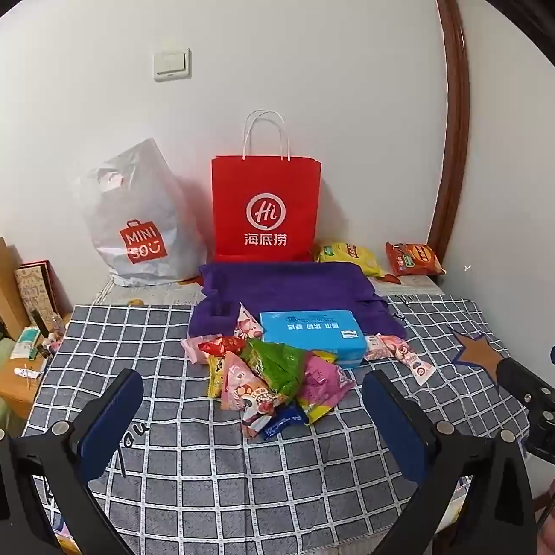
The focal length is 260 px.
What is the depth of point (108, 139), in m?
0.50
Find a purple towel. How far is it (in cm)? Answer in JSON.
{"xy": [277, 286], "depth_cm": 57.5}
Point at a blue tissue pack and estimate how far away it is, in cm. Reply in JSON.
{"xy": [334, 332], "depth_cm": 37.4}
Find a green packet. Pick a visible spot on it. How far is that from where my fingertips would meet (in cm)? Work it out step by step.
Where the fingertips would meet: pixel (252, 365), depth ≈ 13.1 cm
Green packet: pixel (277, 363), depth ≈ 28.0 cm
Ahead = object depth − fingertip depth = 28.0 − 13.1 = 14.9 cm
Right of the fingertips ≈ 2.7 cm
Down from the fingertips ≈ 3.7 cm
Distance = √(ahead² + right² + down²) = √(14.9² + 2.7² + 3.7²) = 15.6 cm
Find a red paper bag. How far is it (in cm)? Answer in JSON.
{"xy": [265, 199], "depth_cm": 53.1}
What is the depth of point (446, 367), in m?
0.36
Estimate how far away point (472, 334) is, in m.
0.44
